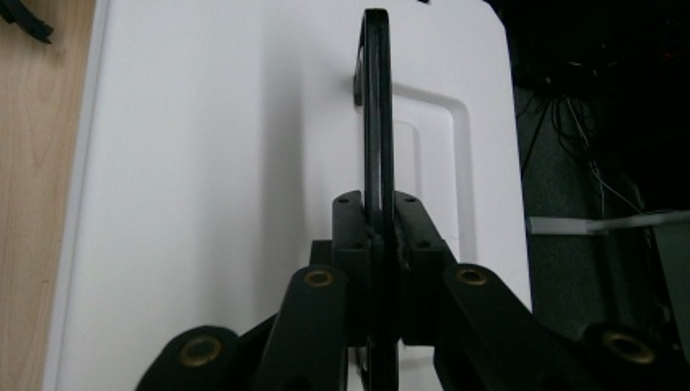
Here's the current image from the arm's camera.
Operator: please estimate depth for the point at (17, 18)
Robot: 24 centimeters, roughly.
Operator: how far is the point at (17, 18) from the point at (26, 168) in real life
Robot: My estimate is 10 centimeters.
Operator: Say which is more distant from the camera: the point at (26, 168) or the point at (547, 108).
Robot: The point at (547, 108).
